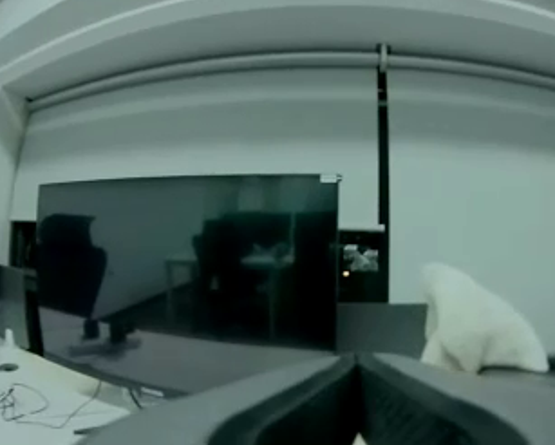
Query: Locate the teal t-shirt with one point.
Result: not visible
